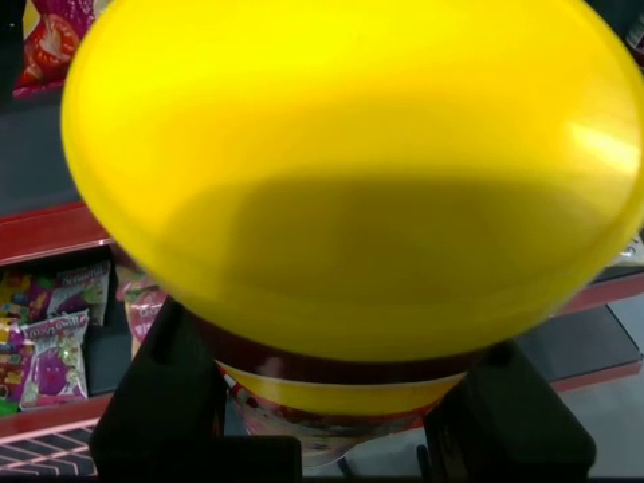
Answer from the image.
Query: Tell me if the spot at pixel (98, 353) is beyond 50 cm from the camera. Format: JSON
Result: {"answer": true}
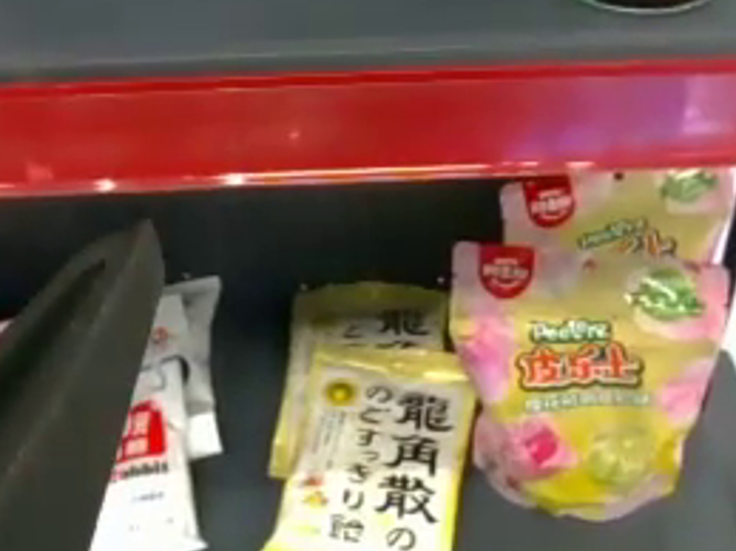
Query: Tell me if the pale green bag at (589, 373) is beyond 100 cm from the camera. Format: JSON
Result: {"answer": false}
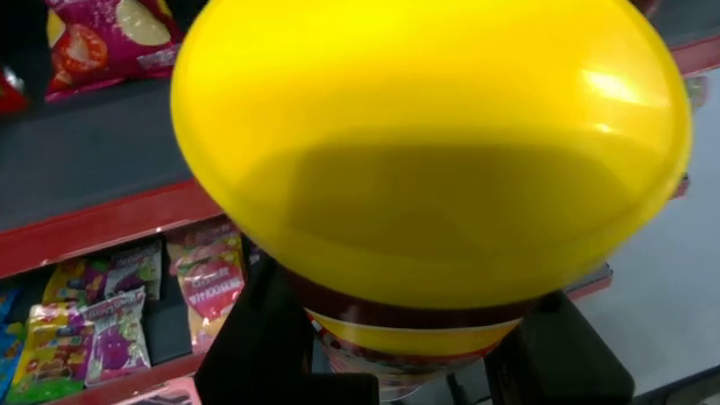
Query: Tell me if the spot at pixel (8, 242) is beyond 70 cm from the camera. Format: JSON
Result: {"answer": false}
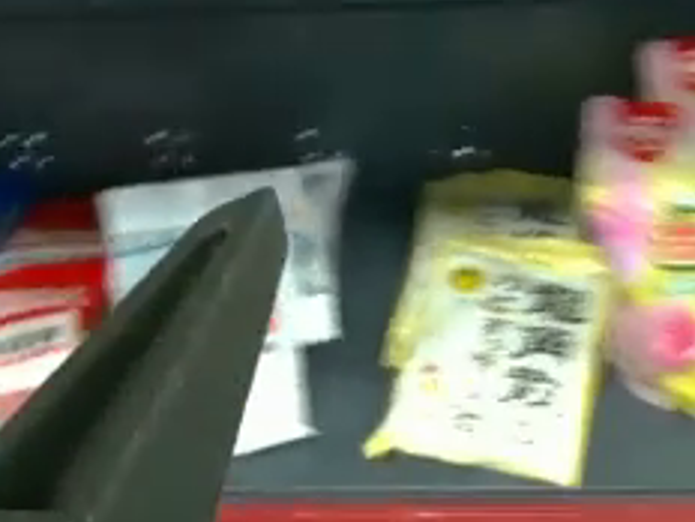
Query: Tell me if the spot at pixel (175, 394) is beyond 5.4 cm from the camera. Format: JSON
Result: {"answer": true}
